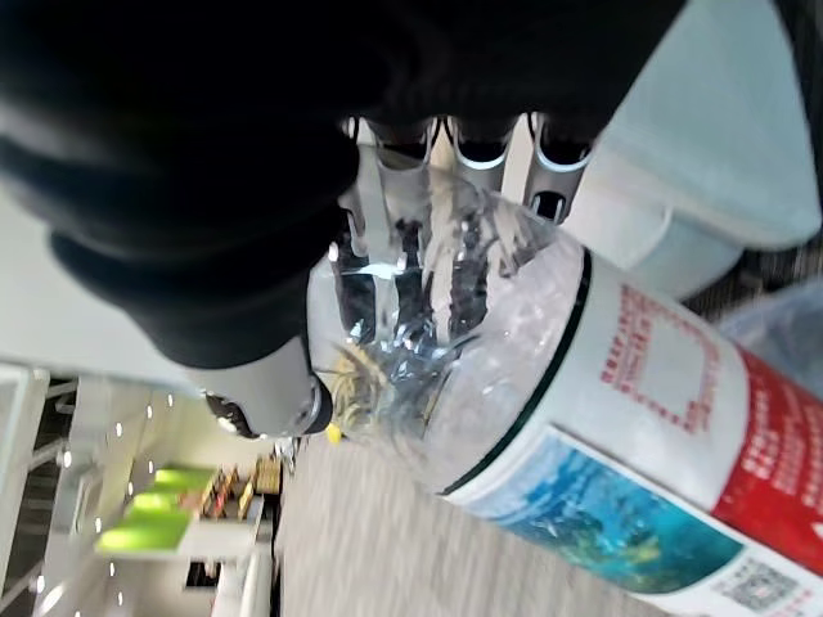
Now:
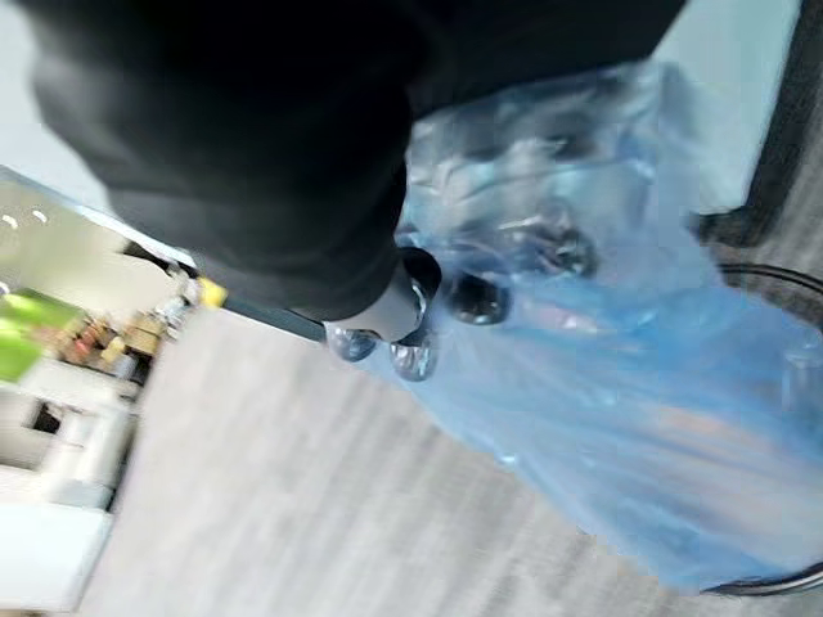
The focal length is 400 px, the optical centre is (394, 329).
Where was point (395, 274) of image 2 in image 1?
on the gripper
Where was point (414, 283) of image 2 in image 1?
moved
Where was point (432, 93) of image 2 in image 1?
on the gripper
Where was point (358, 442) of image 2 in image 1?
[504, 540]
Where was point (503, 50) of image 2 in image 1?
on the gripper
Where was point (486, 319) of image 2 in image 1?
moved
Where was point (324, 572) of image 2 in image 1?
out of view
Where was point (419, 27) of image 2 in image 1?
on the gripper
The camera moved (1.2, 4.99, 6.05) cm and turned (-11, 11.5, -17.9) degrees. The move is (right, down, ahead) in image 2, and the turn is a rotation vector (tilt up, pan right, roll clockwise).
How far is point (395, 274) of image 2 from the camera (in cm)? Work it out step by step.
In image 1: it moves with the camera, so can't triangulate
Depth ~ 8.2 cm
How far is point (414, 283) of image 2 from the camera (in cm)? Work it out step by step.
In image 1: it moved, so can't triangulate
Depth ~ 9.3 cm
